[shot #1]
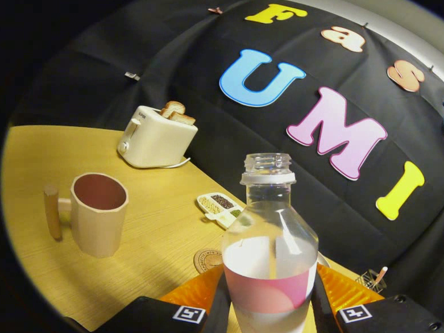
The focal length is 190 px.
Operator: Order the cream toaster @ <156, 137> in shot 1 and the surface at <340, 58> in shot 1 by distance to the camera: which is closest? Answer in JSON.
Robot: {"value": "cream toaster @ <156, 137> in shot 1"}
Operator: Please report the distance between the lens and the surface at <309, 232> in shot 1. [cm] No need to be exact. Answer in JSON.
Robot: {"value_cm": 9}
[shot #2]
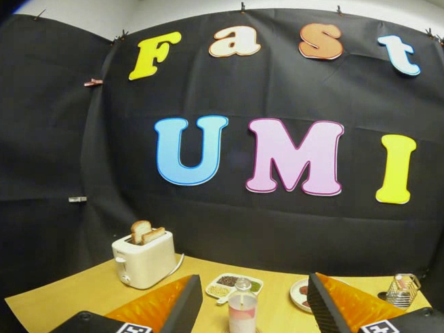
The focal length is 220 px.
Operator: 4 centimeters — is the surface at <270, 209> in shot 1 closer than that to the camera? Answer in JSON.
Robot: {"value": false}
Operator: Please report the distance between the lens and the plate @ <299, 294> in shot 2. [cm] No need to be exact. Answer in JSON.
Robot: {"value_cm": 53}
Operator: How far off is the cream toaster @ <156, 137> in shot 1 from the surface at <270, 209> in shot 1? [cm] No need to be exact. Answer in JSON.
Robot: {"value_cm": 44}
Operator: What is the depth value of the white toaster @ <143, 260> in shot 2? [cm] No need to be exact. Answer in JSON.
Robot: {"value_cm": 56}
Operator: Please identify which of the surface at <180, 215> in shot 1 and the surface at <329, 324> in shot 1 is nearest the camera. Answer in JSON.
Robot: {"value": "surface at <329, 324> in shot 1"}
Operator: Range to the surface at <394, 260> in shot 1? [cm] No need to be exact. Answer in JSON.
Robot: {"value_cm": 46}
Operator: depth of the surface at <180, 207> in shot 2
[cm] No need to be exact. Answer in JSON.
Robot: {"value_cm": 89}
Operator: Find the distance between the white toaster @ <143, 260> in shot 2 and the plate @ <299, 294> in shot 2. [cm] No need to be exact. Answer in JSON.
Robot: {"value_cm": 48}
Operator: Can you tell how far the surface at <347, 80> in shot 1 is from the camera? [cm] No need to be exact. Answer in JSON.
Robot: {"value_cm": 56}
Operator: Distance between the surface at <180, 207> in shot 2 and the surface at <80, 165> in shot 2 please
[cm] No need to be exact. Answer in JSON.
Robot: {"value_cm": 67}
